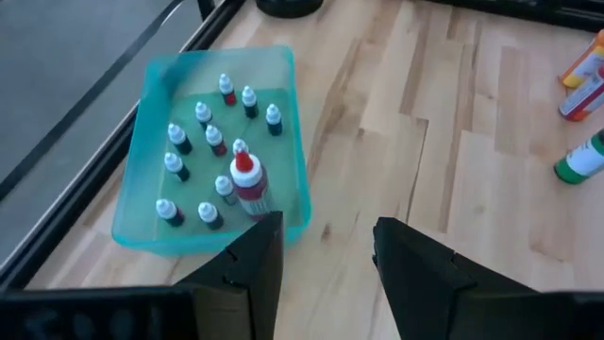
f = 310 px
**A horizontal scan of the image sees the small food coloring bottle near <168, 212> before the green bottle near <579, 165>. At which edge, right or left, does the scan finish?**
right

**Slicing the image top to bottom at a point between the small food coloring bottle near <168, 212> and the green bottle near <579, 165>, would the green bottle near <579, 165> be in the right or left half?**
right

**In a per-half count of items, which half's total, right or left, does the teal tray near <181, 76> add to?**
left

